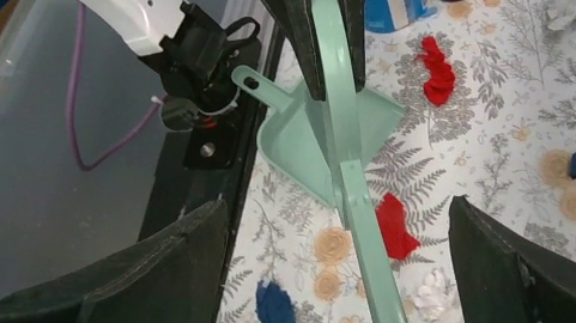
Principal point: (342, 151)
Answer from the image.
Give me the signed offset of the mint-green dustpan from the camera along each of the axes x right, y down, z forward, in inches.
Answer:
-1.4, 0.3, 21.4
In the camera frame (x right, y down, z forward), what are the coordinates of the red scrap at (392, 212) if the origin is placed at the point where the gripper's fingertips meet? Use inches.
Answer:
2.0, 1.7, 13.1
